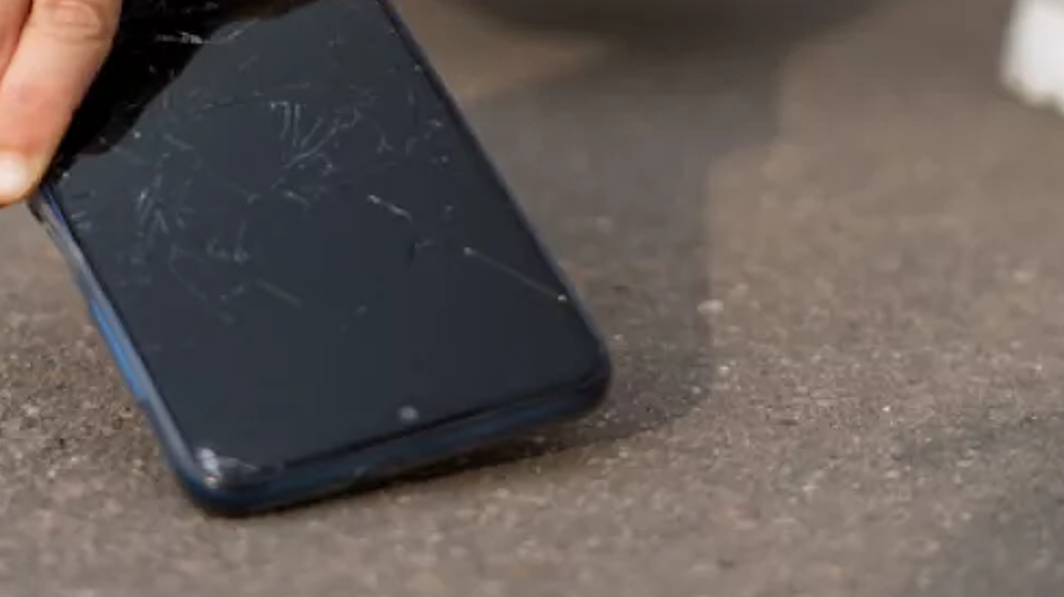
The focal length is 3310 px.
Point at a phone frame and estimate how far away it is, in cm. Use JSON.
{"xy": [368, 452], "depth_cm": 51.4}
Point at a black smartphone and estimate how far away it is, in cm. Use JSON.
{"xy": [300, 222], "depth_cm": 54.2}
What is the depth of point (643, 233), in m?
0.68
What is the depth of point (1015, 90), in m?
0.81
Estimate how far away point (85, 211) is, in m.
0.54
